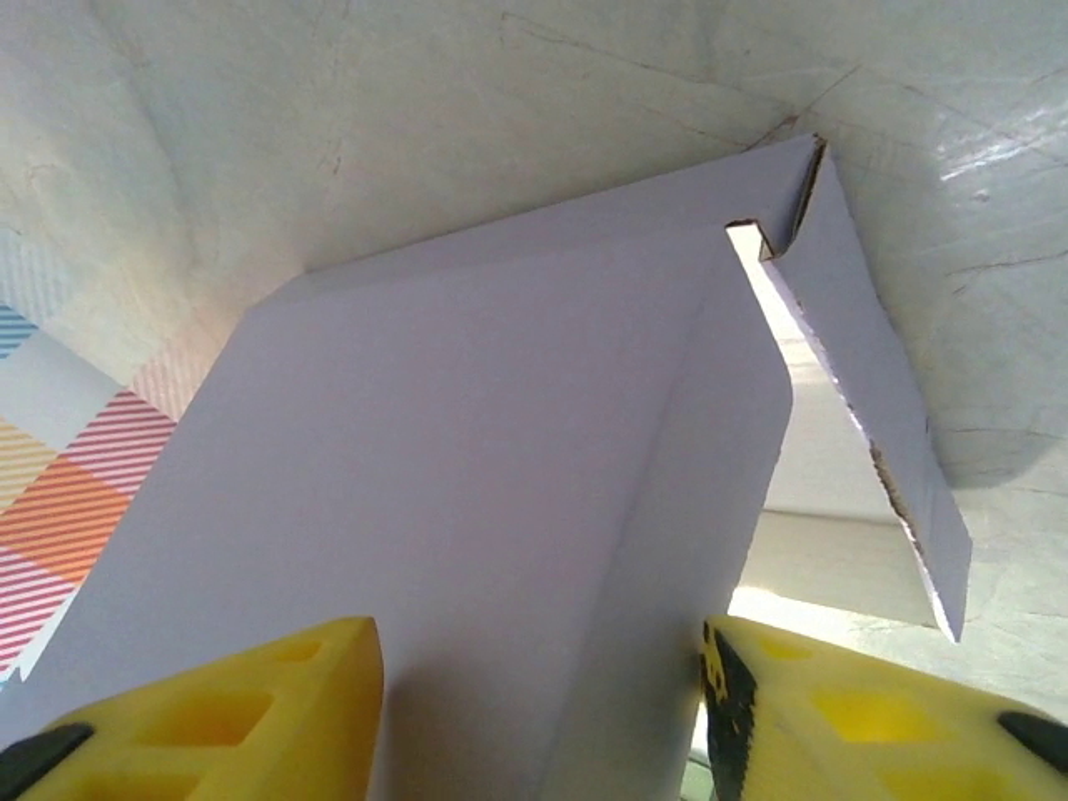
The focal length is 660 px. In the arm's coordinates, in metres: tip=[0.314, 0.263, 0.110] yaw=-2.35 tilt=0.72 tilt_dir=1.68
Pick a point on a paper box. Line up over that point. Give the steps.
Paper box: at (494, 438)
Going straight down, the gripper lands at: (753, 224)
Error right in the image ≈ -0.023 m
Error up in the image ≈ -0.001 m
Image right, in the arm's axes = (cos(yaw), sin(yaw)) = (cos(-2.35), sin(-2.35)) = (-0.703, -0.711)
Image up, in the arm's axes = (-sin(yaw), cos(yaw)) = (0.711, -0.703)
Move = error right · image right + error up · image up = -0.023 · (-0.703, -0.711) + (-0.001) · (0.711, -0.703) = (0.015, 0.017) m
New position = tip + move = (0.314, 0.263) + (0.015, 0.017) = (0.329, 0.280) m
Length of the move = √(0.015² + 0.017²) = 0.023 m
Lined up before moving (within 0.02 m)? 0.023 ≥ 0.02, so no
